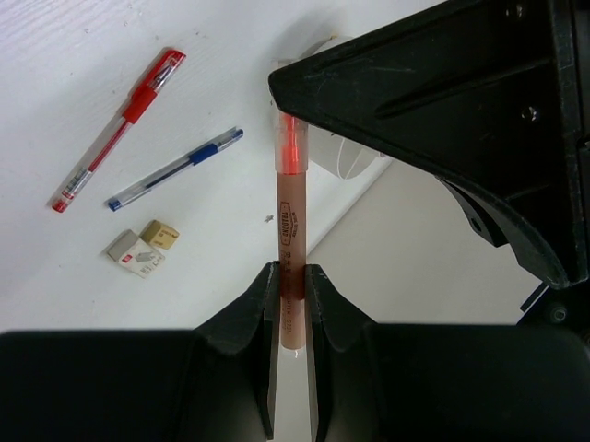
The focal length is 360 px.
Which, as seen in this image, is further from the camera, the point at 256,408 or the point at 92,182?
the point at 92,182

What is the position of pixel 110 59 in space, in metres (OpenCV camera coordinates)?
(-0.119, -0.105, 0.235)

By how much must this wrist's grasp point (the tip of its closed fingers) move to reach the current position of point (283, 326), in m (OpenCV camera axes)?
(-0.003, 0.023, 0.000)

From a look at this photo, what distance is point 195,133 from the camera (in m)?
0.332

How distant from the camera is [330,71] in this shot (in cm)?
11.1

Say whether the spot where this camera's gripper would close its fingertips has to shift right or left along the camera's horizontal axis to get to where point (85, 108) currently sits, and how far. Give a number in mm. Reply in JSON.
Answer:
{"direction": "left", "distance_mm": 138}

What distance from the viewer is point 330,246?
0.815 meters

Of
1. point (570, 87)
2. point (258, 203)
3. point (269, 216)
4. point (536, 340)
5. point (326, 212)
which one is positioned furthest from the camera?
point (326, 212)

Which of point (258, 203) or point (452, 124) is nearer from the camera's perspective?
point (452, 124)

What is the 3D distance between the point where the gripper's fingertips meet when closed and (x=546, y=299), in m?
0.114

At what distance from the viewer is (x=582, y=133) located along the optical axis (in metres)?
0.103

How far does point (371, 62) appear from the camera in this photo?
0.109 meters

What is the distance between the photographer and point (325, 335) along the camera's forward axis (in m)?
0.074

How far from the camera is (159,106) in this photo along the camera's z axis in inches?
11.23

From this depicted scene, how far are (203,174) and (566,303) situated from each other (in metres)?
0.314

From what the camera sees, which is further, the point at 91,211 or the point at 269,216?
the point at 269,216

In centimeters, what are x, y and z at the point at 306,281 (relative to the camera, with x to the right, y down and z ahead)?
(0.5, 2.2, 12.9)

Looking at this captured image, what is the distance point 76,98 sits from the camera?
0.233 metres

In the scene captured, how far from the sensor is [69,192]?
26.0 centimetres

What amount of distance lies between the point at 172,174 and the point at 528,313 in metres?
0.287

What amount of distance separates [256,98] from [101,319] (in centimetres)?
28.0

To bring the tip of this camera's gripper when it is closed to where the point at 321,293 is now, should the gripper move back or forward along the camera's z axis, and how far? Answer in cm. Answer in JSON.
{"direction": "back", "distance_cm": 4.4}

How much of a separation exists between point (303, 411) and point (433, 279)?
1.199ft

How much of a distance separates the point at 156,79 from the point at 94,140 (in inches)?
2.46

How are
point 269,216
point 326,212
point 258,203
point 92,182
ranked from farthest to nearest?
point 326,212
point 269,216
point 258,203
point 92,182

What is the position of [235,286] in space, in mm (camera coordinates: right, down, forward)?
(-92, 110, 595)

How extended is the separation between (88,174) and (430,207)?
0.743m
